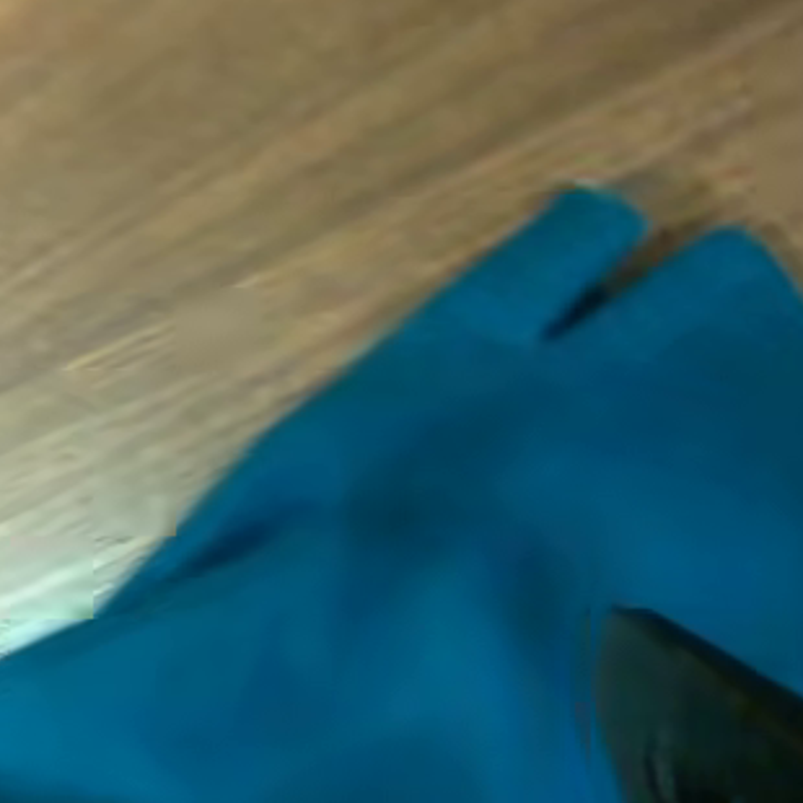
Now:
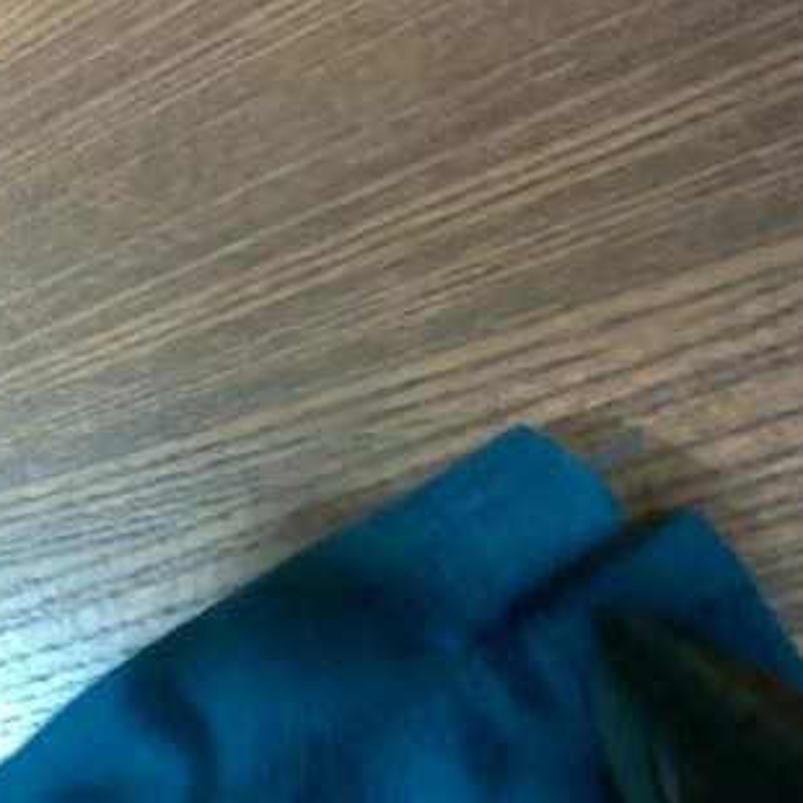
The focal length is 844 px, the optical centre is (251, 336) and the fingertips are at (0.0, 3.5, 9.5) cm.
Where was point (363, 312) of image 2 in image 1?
[418, 138]
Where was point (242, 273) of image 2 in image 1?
[306, 126]
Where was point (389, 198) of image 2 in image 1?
[427, 43]
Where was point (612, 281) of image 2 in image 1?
[621, 79]
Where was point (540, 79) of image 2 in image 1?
out of view
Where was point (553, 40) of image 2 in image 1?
out of view
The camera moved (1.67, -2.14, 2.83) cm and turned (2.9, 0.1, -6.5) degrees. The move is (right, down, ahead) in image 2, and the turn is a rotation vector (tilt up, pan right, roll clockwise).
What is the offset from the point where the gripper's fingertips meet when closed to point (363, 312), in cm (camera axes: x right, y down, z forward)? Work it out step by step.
In image 1: (418, 138)
Lens distortion: small
Corrected for the turn = (418, 138) rotated by (-2.9, -0.1, 6.5) degrees = (434, 202)
Disparity in y = 202 - 312 = -110 px
Pixels from centre = 202 - 336 = -134 px
Depth = (focal length * move down - pixels from centre * move ahead) / disparity = (844 * (-2.14) - (-134) * 2.83) / (-110) = (-1806.16 - (-379.22)) / (-110) = -1426.94 / (-110) = 13.0 cm
Right of the camera = (x - centre x) * depth / focal length = (363 - 251) * 13.0 / 844 = 1.7 cm
Down from the camera = (y - centre y) * depth / focal length = (312 - 336) * 13.0 / 844 = -0.4 cm
From the fingertips = (right, down, depth) - fingertips = (1.7, -0.4, 13.0) - (0.0, 3.5, 9.5) = (1.7, -3.9, 3.5) cm
If I closed now, would that point be between the fingertips? no
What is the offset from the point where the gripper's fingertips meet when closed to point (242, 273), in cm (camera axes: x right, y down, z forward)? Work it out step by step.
In image 1: (306, 126)
Lens distortion: small
Corrected for the turn = (306, 126) rotated by (-2.9, -0.1, 6.5) degrees = (325, 178)
Disparity in y = 178 - 273 = -95 px
Pixels from centre = 178 - 336 = -158 px
Depth = (focal length * move down - pixels from centre * move ahead) / disparity = (844 * (-2.14) - (-158) * 2.83) / (-95) = (-1806.16 - (-447.14)) / (-95) = -1359.02 / (-95) = 14.3 cm
Right of the camera = (x - centre x) * depth / focal length = (242 - 251) * 14.3 / 844 = -0.2 cm
Down from the camera = (y - centre y) * depth / focal length = (273 - 336) * 14.3 / 844 = -1.1 cm
From the fingertips = (right, down, depth) - fingertips = (-0.2, -1.1, 14.3) - (0.0, 3.5, 9.5) = (-0.2, -4.6, 4.8) cm
If I closed now, would that point be between the fingertips? no
